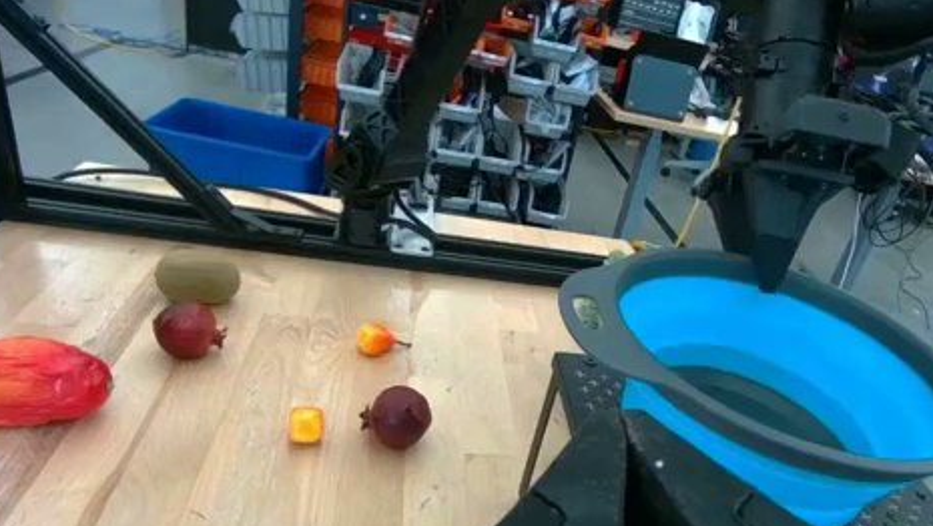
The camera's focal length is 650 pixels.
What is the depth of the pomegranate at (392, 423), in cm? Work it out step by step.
Actual size ~ 4.6 cm
Opposite edges: (377, 439), (420, 396)
Apparent size = sqrt((420 - 377)**2 + (439 - 396)**2) = 61 px
Depth = focal length * actual size / apparent size = 650 * 4.6 / 61 = 49.0 cm
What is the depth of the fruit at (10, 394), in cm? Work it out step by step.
Actual size ~ 6.0 cm
Opposite edges: (10, 338), (10, 426)
Apparent size = 426 - 338 = 88 px
Depth = focal length * actual size / apparent size = 650 * 6.0 / 88 = 44.3 cm
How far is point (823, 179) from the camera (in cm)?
37.6
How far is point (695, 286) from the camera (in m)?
0.415
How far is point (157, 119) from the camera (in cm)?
224.7
